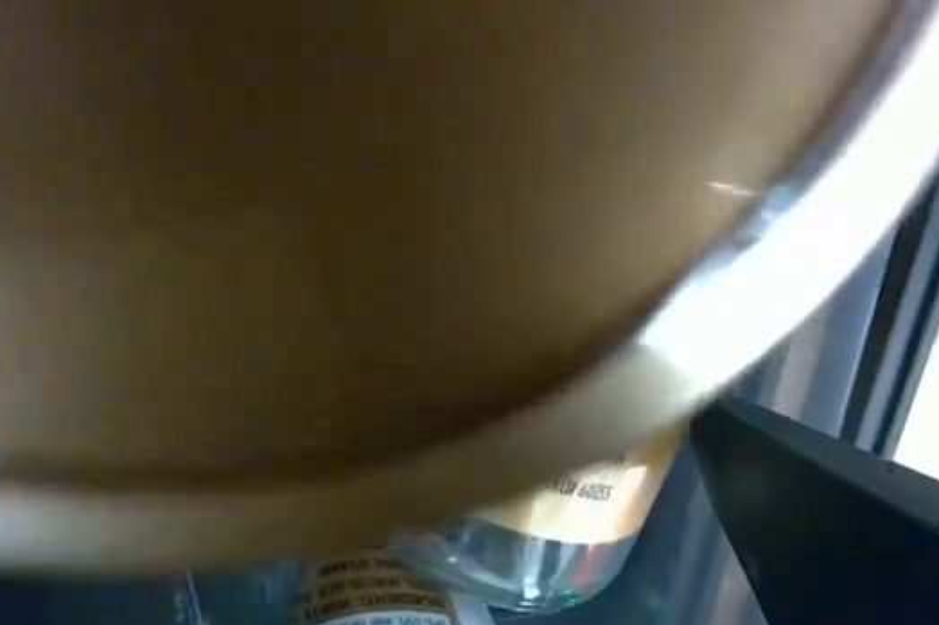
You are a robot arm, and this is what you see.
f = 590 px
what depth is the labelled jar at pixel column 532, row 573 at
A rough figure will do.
Approximately 92 millimetres
